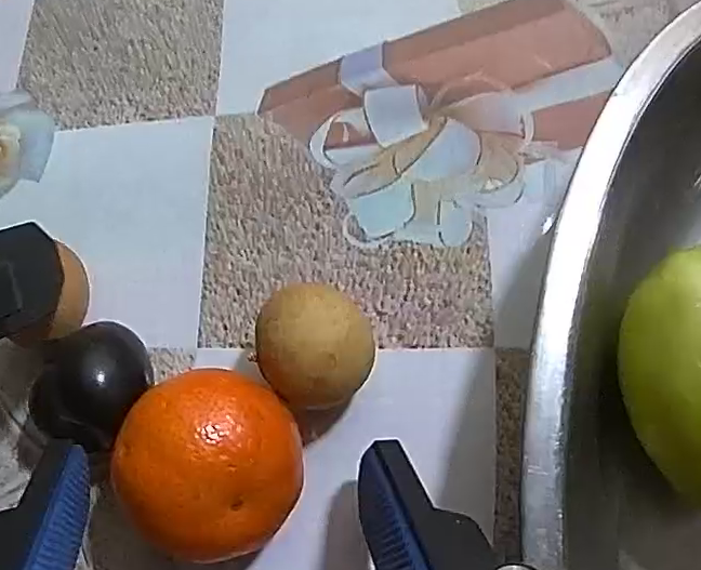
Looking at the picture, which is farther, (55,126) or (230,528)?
(55,126)

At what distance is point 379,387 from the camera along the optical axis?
5.53 inches

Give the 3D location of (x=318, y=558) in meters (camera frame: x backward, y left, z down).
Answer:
(-0.130, 0.005, 0.057)

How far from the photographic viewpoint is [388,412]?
139 millimetres

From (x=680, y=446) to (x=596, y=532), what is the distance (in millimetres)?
23

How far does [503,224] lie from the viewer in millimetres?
149

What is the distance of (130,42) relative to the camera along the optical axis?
176mm

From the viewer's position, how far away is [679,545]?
0.402 ft

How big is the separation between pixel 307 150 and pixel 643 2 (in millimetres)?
108

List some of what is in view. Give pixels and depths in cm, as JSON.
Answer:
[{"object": "orange", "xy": [208, 465], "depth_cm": 10.8}, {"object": "dark fruit", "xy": [94, 382], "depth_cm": 12.2}, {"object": "steel bowl", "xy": [579, 236], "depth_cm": 11.4}, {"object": "brown fruit", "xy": [314, 346], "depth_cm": 12.1}]

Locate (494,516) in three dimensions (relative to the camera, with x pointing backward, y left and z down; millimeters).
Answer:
(-130, -31, 47)

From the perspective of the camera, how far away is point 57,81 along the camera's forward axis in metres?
0.18

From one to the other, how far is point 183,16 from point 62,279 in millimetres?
90

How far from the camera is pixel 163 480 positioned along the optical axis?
0.351 ft

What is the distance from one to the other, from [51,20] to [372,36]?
4.02 inches

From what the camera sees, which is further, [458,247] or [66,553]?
[458,247]

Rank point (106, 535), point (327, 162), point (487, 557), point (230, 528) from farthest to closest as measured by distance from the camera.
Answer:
1. point (327, 162)
2. point (106, 535)
3. point (230, 528)
4. point (487, 557)

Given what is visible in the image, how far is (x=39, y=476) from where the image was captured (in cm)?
9.7
